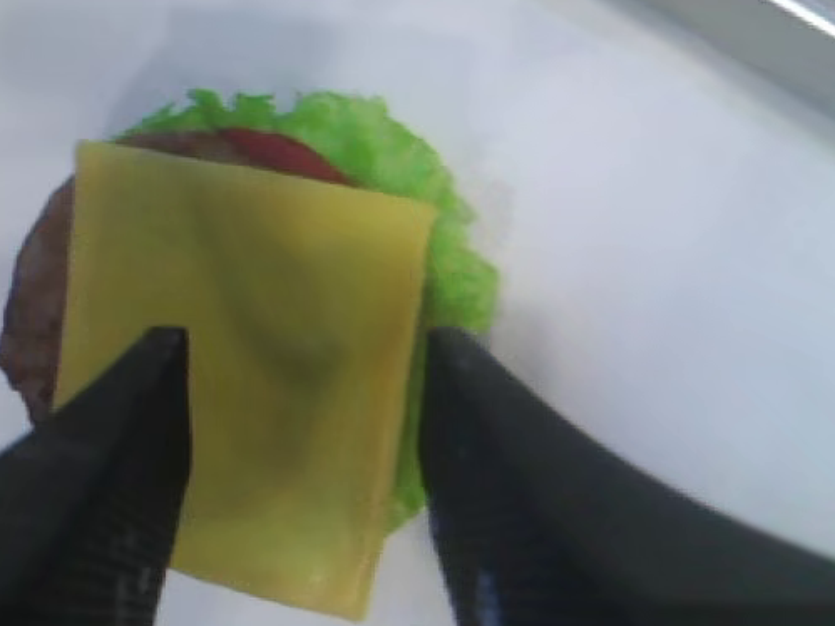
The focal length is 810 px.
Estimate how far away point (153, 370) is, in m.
0.100
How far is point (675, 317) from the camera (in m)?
0.184
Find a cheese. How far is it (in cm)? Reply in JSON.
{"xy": [290, 275], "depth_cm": 16.7}
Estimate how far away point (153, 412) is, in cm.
9.6
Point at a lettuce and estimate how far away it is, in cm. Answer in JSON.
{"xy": [348, 129], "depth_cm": 18.5}
